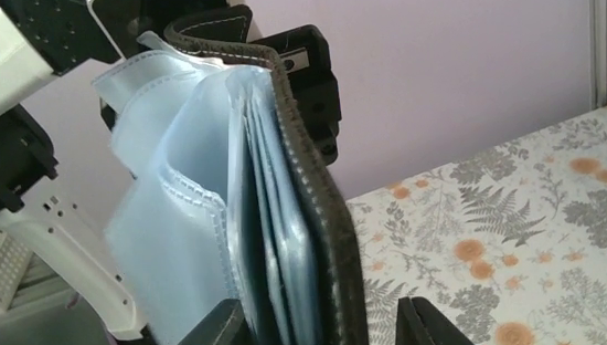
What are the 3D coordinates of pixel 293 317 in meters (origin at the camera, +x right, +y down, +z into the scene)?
(-0.002, 0.025, 0.084)

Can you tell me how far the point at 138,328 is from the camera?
1.705ft

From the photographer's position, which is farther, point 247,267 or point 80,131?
point 80,131

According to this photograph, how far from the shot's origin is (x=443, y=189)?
77.8 cm

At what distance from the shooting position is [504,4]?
0.731m

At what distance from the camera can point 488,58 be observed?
775 millimetres

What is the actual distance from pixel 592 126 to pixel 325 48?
0.732 metres

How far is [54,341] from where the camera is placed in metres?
0.803

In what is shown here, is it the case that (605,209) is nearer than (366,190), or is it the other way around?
(605,209)

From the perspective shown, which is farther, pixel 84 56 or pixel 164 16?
pixel 84 56

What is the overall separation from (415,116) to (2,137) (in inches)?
23.93

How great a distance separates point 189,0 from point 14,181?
0.350 m

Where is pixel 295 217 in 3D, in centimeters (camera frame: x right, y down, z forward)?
(-0.1, 0.8, 8.4)

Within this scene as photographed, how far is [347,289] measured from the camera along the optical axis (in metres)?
0.081

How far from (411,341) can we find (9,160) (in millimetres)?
456

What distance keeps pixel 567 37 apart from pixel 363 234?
0.479 meters

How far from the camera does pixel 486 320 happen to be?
1.867ft

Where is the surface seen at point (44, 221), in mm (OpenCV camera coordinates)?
(-245, 46, 459)

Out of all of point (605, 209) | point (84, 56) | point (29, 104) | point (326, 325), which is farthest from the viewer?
point (29, 104)

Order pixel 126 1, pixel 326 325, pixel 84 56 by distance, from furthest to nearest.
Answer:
pixel 84 56
pixel 126 1
pixel 326 325

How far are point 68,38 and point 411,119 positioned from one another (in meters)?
0.632

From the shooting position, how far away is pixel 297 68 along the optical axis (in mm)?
221

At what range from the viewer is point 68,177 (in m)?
0.799
